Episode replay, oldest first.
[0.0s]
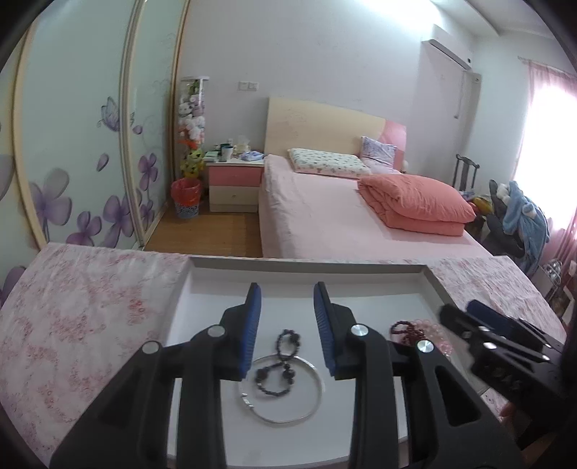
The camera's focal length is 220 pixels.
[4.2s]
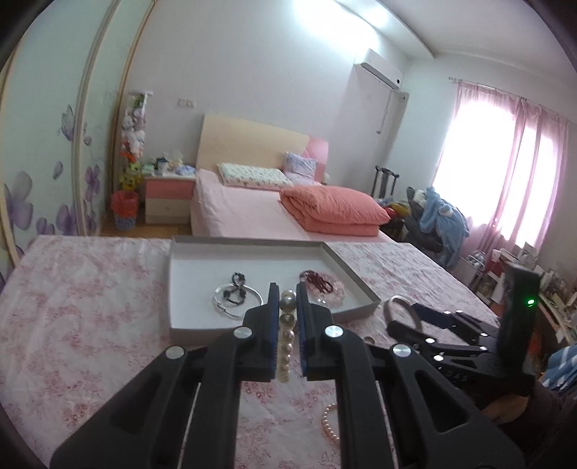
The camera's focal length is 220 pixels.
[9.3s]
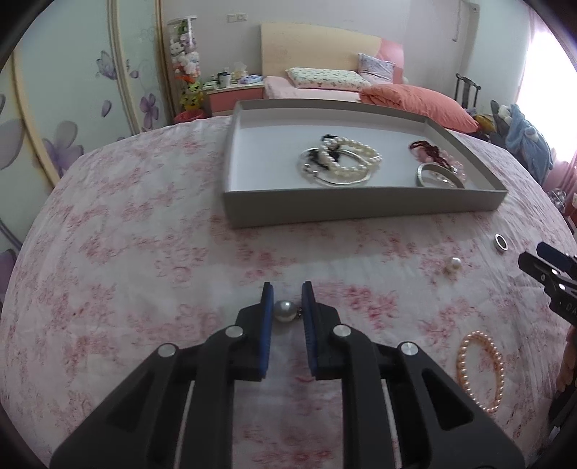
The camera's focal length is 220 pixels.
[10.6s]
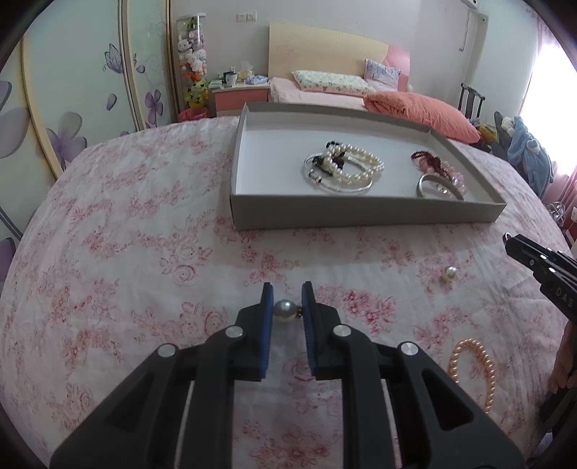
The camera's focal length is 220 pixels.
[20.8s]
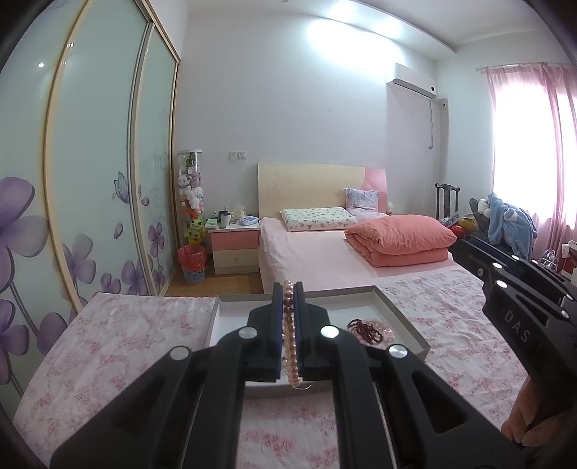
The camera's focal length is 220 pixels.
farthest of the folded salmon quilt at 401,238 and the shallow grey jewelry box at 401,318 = the folded salmon quilt
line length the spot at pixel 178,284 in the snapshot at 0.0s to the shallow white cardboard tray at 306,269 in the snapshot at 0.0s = 0.15 metres
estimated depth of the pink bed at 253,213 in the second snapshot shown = 1.42 metres
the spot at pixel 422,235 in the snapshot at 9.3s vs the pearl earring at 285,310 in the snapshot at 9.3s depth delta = 0.05 metres
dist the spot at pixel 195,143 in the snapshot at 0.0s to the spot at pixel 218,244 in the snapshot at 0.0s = 0.91 metres
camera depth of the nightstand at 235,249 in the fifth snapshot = 1.98 metres
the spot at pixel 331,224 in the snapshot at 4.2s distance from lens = 1.43 metres
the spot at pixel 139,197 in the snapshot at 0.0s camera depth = 1.26 metres
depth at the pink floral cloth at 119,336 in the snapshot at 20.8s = 0.29 metres
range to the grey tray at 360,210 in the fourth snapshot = 0.16 metres
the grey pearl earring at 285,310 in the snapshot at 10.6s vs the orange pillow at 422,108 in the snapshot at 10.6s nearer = the grey pearl earring
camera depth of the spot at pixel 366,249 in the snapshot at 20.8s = 1.43 metres
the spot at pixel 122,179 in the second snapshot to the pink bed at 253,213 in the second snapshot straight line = 1.33 metres
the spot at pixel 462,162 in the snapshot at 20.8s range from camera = 2.19 metres
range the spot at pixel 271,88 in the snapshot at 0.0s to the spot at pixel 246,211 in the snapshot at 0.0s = 1.16 metres
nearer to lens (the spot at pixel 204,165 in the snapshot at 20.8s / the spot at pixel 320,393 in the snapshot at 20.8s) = the spot at pixel 320,393 in the snapshot at 20.8s
